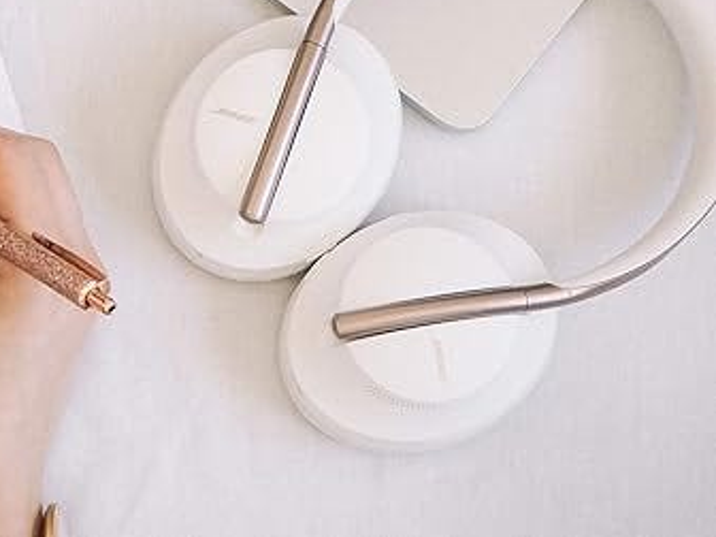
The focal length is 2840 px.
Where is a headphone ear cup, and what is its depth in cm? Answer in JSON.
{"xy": [425, 356], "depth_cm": 110.8}
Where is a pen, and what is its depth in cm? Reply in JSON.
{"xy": [11, 243], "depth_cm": 108.6}
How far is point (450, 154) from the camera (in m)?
1.183
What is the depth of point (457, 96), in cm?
117.4
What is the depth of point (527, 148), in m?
1.186
